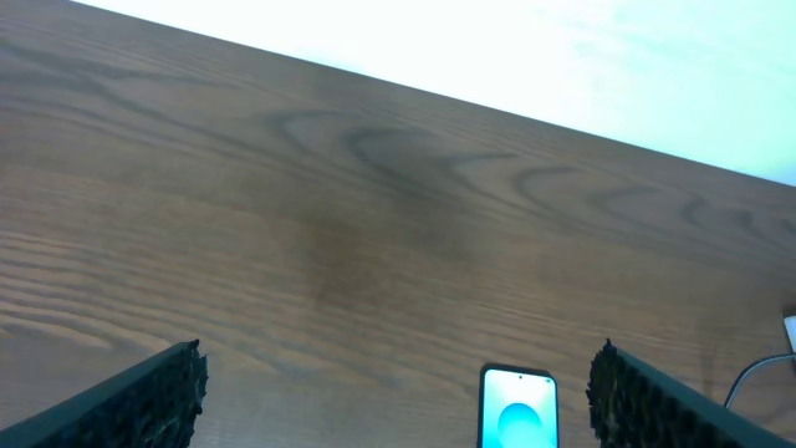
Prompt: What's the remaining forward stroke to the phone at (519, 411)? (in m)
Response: 0.186m

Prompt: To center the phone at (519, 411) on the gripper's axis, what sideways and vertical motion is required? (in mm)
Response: 109mm to the right / 245mm down

